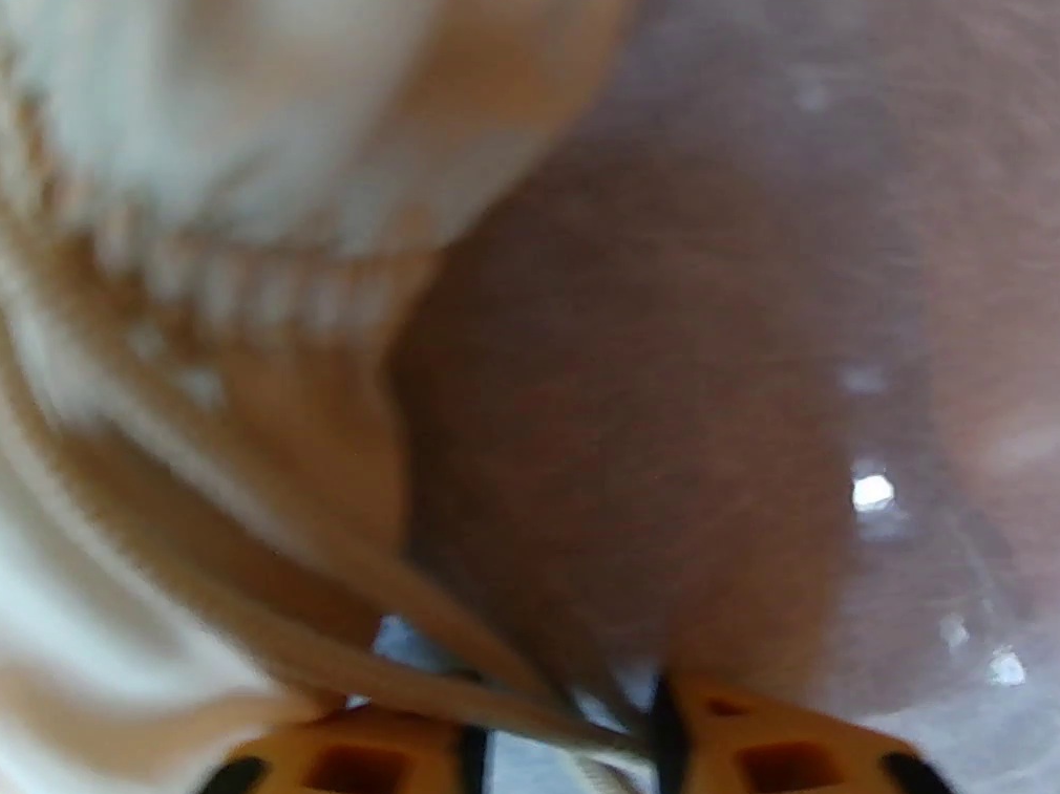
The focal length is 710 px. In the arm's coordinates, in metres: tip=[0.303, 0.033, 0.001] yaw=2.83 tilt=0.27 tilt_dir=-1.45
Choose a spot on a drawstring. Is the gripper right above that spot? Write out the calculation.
Drawstring: at (18, 274)
Where the gripper would land: (571, 675)
Offset right in the image ≈ -0.046 m
Offset up in the image ≈ 0.062 m
Image right, in the arm's axes = (cos(yaw), sin(yaw)) = (cos(2.83), sin(2.83)) = (-0.952, 0.307)
Image up, in the arm's axes = (-sin(yaw), cos(yaw)) = (-0.307, -0.952)
Move = offset right × image right + offset up × image up = -0.046 × (-0.952, 0.307) + 0.062 × (-0.307, -0.952) = (0.025, -0.073) m
New position = tip + move = (0.303, 0.033) + (0.025, -0.073) = (0.328, -0.040) m
Length of the move = √(0.025² + (-0.073)²) = 0.077 m
Lined up (within 0.02 m)? 0.077 ≥ 0.02, so no
